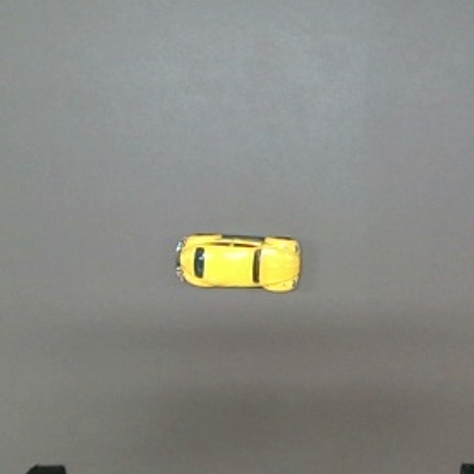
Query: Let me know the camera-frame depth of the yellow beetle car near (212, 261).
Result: I'd say 576 mm.
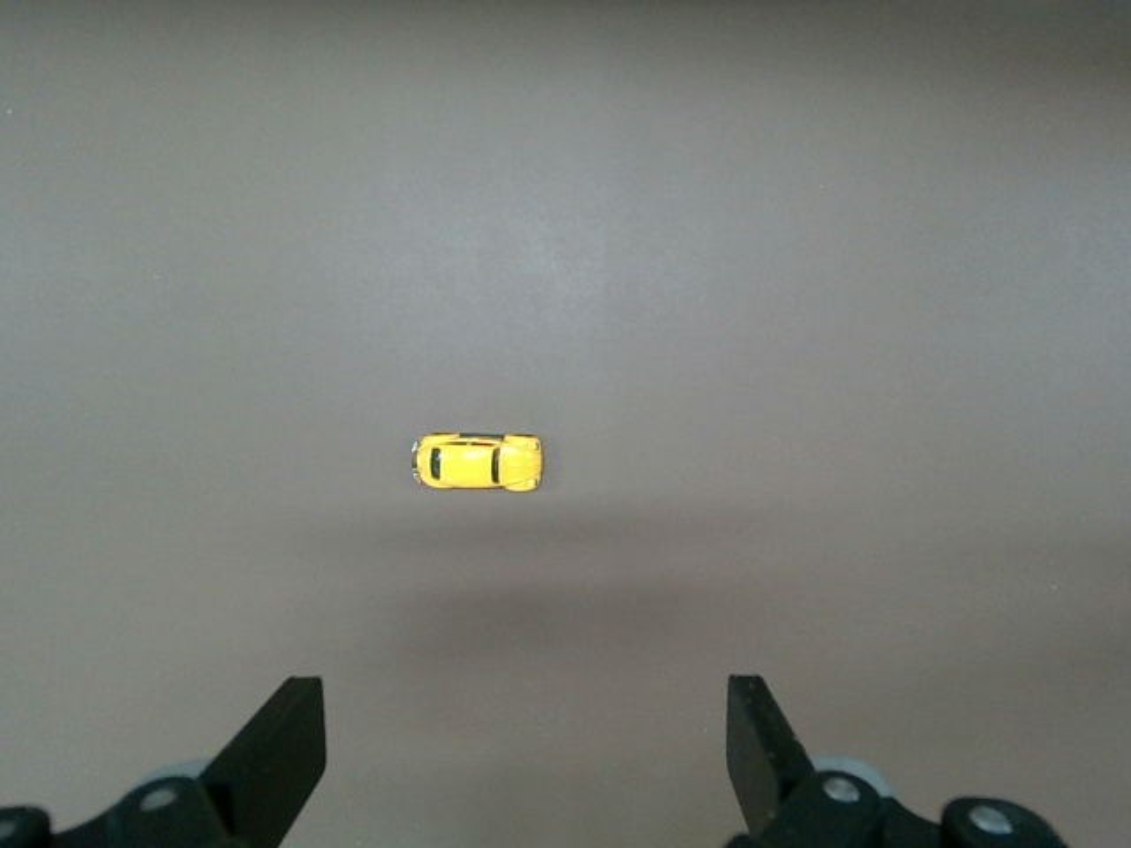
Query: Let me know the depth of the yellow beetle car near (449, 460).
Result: I'd say 567 mm.
